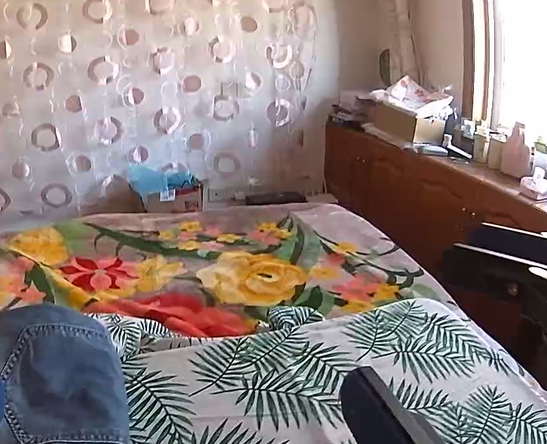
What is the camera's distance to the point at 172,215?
1450 mm

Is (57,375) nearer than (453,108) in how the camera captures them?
Yes

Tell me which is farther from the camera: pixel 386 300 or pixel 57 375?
pixel 386 300

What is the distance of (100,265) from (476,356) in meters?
1.001

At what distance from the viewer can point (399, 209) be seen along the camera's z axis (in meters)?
1.839

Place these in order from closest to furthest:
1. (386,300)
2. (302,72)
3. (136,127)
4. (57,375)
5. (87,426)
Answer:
1. (87,426)
2. (57,375)
3. (386,300)
4. (136,127)
5. (302,72)

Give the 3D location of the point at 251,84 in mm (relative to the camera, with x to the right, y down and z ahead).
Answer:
(-86, -706, 2001)

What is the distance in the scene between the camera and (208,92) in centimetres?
194.1

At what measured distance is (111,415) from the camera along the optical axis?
29.5cm

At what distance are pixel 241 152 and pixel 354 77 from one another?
825 millimetres

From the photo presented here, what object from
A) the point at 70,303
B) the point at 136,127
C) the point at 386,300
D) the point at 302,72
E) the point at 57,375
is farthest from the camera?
the point at 302,72

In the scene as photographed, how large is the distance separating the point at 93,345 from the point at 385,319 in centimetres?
38.0

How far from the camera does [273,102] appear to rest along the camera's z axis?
6.809ft

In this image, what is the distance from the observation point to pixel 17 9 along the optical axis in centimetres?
139.4

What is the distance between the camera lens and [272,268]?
1.148 metres

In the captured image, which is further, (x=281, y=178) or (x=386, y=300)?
(x=281, y=178)

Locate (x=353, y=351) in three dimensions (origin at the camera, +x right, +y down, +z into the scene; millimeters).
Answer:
(102, 152, 469)

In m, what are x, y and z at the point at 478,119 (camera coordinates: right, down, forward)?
(1.043, -0.511, 1.780)

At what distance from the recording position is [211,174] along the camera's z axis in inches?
81.91

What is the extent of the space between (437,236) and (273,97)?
42.00 inches

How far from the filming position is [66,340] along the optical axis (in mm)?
336

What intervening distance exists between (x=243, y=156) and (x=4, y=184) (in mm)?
1226

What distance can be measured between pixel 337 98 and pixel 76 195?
1521 millimetres
